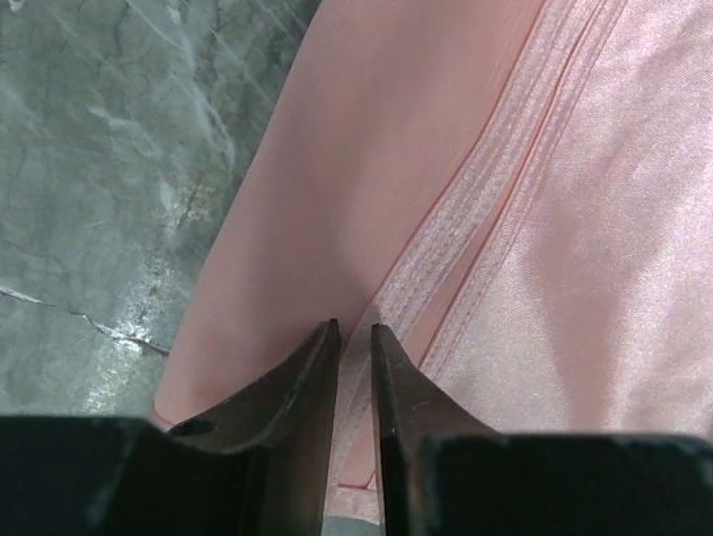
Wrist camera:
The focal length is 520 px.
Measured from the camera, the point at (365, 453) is 159mm away.
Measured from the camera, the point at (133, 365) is 148mm away.
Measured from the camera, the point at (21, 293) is 139mm away.
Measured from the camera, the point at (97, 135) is 134mm away.
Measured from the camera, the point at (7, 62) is 127mm away.
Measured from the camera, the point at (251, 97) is 138mm away.
